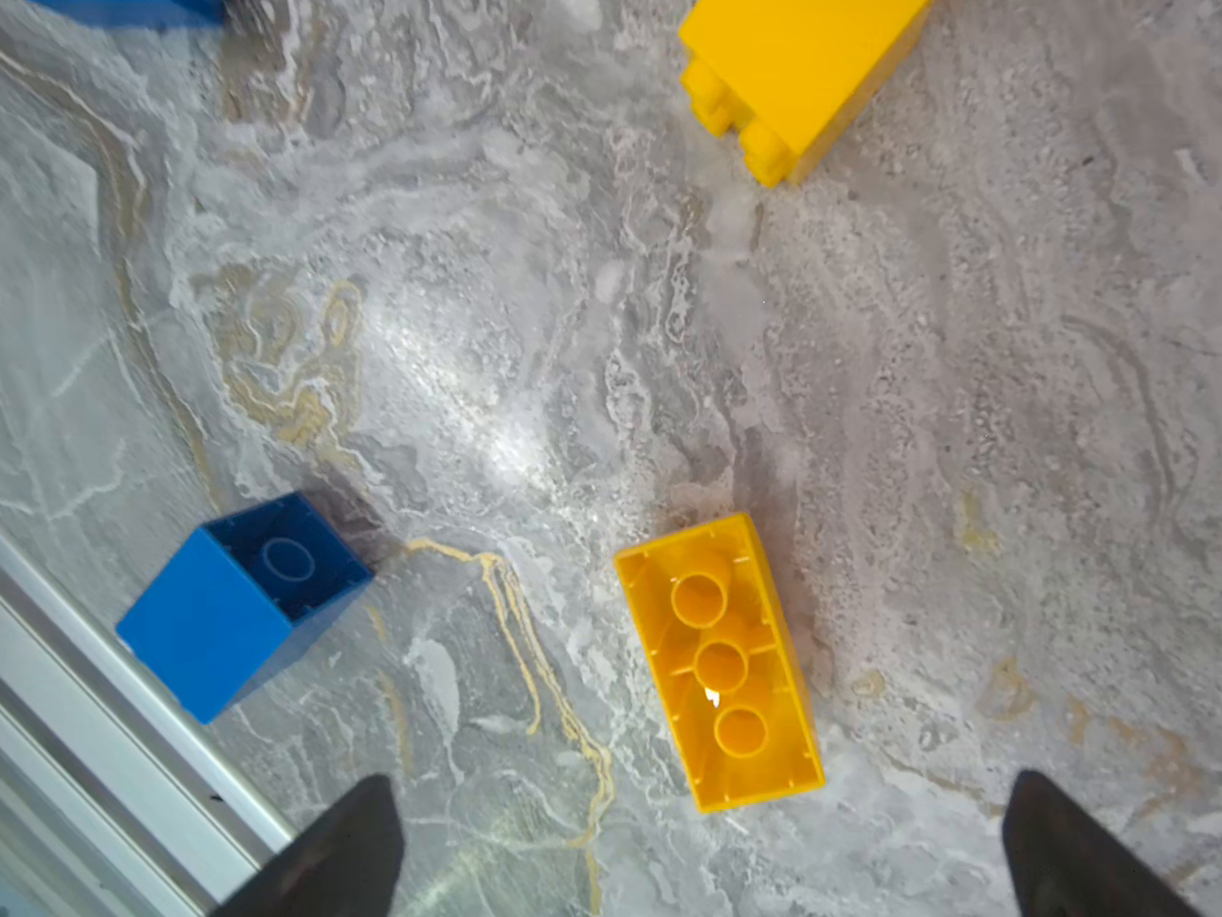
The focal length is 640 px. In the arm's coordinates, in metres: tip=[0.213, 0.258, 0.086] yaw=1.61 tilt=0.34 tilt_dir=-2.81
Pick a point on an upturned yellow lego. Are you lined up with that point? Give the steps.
Upturned yellow lego: pixel (718, 669)
Where the gripper would land: (719, 645)
Offset right in the image ≈ -0.001 m
Offset up in the image ≈ -0.006 m
Image right, in the arm's axes = (cos(yaw), sin(yaw)) = (cos(1.61), sin(1.61)) = (-0.039, 0.999)
Image up, in the arm's axes = (-sin(yaw), cos(yaw)) = (-0.999, -0.039)
Move = offset right * image right + offset up * image up = -0.001 * (-0.039, 0.999) + (-0.006) * (-0.999, -0.039) = (0.006, -0.001) m
Target = tip + move = (0.213, 0.258) + (0.006, -0.001) = (0.219, 0.257) m
Length of the move = sqrt(0.006^2 + (-0.001)^2) = 0.006 m
Lined up (within 0.02 m)? 0.006 < 0.02, so yes
